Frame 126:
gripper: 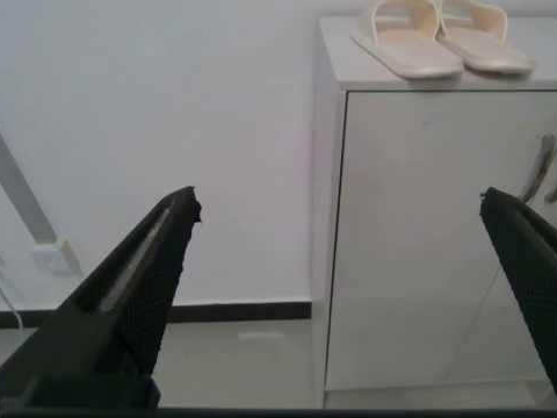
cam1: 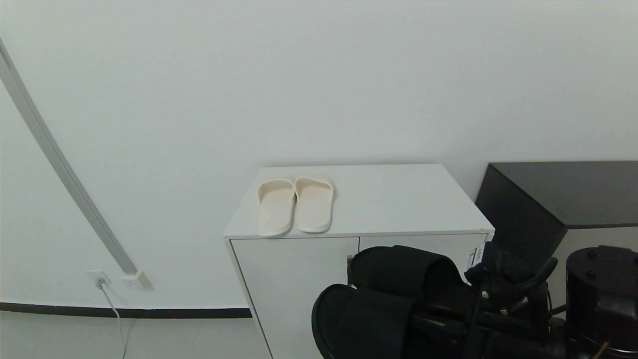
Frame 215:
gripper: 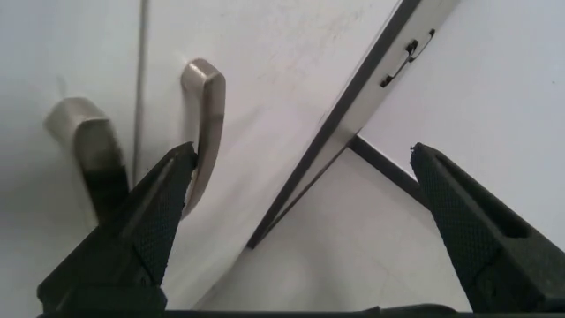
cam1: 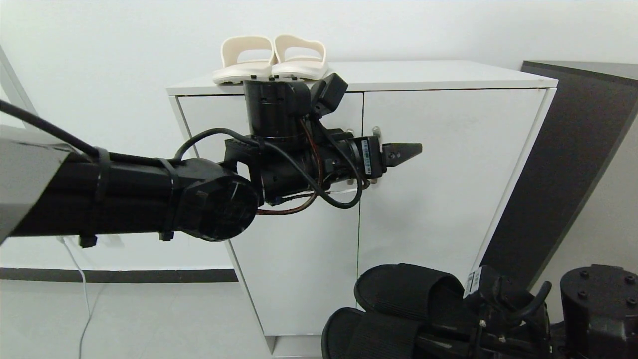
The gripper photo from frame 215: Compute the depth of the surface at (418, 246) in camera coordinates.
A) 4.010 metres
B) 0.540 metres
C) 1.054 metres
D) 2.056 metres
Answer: C
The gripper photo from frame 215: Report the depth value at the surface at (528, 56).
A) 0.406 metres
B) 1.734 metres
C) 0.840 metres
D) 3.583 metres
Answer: C
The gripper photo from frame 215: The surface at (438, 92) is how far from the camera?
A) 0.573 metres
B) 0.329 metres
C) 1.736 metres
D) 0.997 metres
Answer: D
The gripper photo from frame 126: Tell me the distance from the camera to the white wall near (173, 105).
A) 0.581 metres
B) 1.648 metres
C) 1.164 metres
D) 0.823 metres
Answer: A
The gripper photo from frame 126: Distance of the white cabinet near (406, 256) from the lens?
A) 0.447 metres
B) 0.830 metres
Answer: A
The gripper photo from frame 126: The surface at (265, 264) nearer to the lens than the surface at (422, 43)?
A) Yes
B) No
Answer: B
